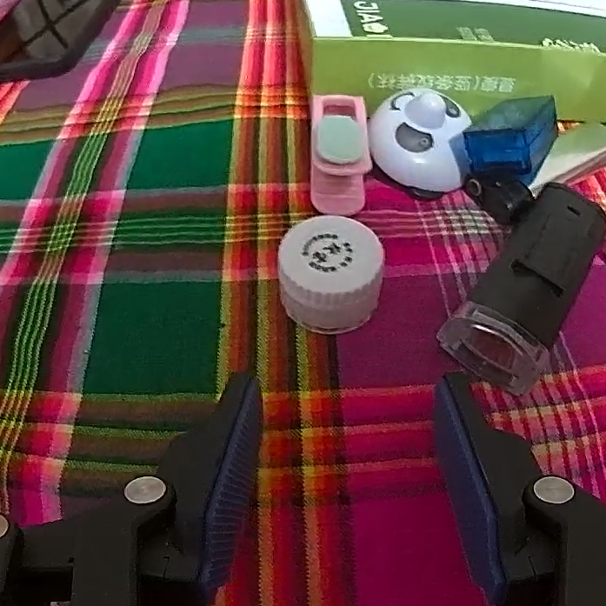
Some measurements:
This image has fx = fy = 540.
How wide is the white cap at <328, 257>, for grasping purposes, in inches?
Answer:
around 1.0in
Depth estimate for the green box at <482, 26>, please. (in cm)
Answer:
around 27.3cm
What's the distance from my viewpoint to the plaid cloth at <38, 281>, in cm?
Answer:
around 14.6cm
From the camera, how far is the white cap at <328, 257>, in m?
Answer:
around 0.134m
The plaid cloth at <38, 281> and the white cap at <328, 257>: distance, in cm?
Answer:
around 9.1cm
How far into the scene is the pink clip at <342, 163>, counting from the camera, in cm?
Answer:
around 15.5cm
